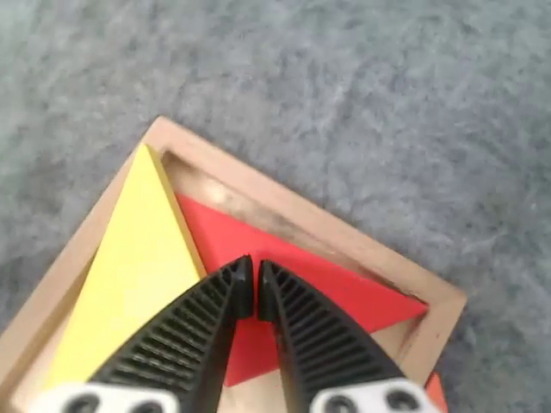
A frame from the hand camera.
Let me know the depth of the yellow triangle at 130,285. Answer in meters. 0.124 m or so.
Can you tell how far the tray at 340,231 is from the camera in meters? The tray at 340,231 sits about 0.130 m away.
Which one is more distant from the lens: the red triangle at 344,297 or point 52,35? It's point 52,35.
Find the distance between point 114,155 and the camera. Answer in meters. Depth: 0.148 m.
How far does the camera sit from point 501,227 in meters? It's roughly 0.137 m from the lens.
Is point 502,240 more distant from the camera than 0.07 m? yes
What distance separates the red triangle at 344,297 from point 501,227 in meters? approx 0.062 m
